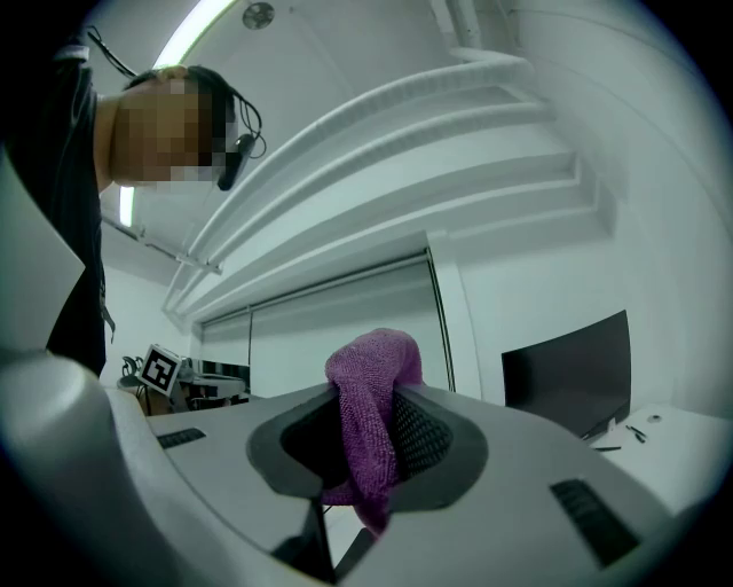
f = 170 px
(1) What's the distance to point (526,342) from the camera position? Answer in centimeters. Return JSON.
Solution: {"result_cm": 52.8}
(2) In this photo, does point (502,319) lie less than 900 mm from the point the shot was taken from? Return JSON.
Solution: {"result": true}
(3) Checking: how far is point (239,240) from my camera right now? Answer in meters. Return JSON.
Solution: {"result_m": 0.950}
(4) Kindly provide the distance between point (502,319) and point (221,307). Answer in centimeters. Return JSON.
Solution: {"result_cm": 236.0}
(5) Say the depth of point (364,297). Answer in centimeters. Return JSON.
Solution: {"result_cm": 106.6}
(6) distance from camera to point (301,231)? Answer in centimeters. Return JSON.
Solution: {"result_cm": 101.3}
